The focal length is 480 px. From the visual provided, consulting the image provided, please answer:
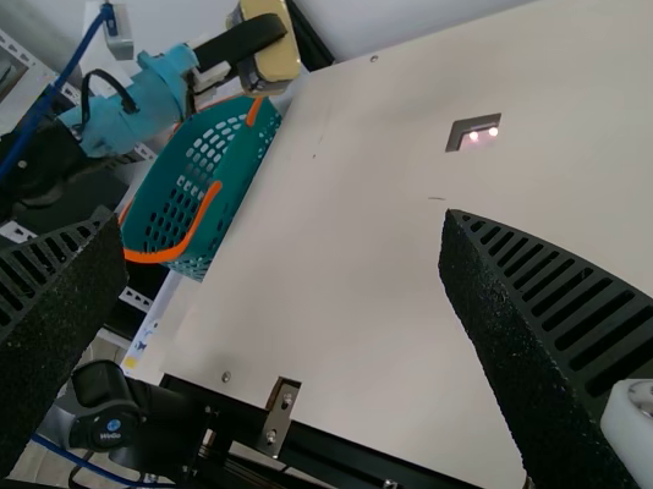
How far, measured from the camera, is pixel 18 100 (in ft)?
3.688

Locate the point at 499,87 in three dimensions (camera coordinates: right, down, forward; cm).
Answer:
(21.7, -19.7, 60.1)

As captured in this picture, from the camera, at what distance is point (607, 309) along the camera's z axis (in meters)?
0.078

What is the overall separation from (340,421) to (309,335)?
11.5 cm

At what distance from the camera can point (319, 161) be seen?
0.749 meters

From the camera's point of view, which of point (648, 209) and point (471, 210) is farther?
point (471, 210)

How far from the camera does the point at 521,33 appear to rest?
0.629m

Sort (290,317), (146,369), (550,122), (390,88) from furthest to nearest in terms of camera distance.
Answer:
1. (146,369)
2. (390,88)
3. (290,317)
4. (550,122)

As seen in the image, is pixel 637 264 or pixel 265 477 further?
pixel 265 477

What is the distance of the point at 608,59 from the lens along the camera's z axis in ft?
1.724

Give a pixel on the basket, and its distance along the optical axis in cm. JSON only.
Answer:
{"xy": [240, 172], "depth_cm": 82.4}

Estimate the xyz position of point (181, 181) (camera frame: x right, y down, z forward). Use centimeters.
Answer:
(-31.1, -13.5, 101.8)

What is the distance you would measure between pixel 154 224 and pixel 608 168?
2.604ft

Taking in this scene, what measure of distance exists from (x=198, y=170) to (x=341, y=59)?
1.280 feet

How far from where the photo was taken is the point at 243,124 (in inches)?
32.96

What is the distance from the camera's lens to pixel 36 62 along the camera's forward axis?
1148 millimetres

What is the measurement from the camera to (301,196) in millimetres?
729

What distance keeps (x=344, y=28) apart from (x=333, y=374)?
0.632m
